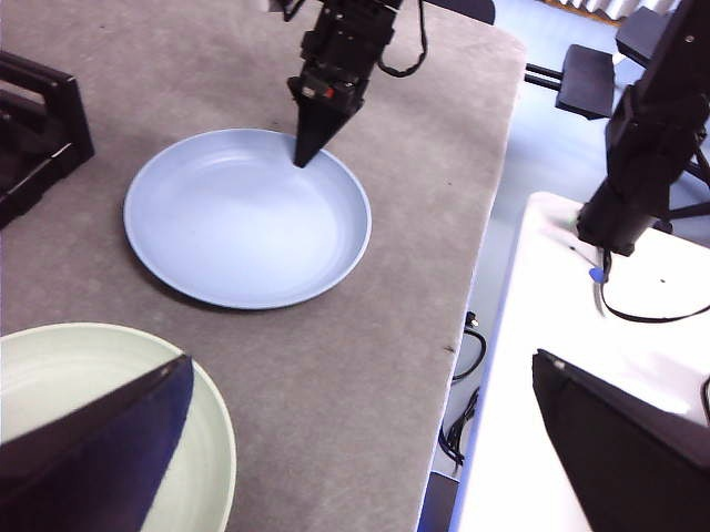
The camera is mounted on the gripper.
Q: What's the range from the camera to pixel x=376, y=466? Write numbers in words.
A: three hundred thirty-two millimetres
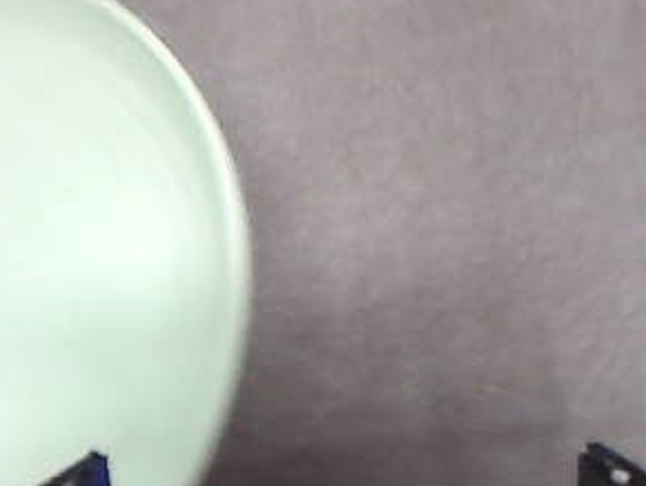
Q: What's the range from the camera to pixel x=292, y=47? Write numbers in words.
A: three hundred eighty-eight millimetres
